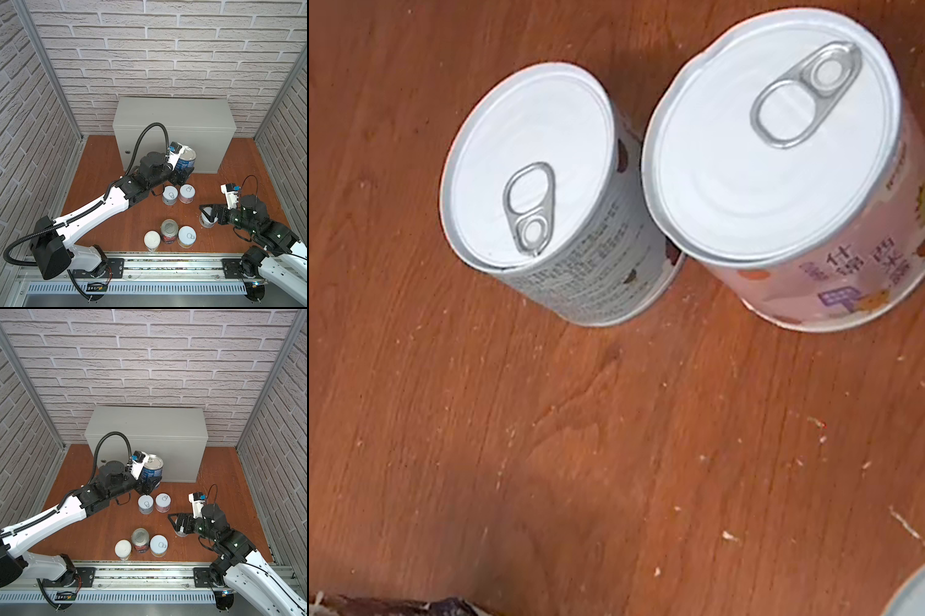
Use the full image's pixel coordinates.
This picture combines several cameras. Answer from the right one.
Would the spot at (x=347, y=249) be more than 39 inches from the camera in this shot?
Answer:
no
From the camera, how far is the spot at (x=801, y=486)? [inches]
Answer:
10.7 inches
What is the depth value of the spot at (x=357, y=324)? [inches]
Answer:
15.9 inches
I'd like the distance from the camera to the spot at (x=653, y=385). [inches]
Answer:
12.2 inches
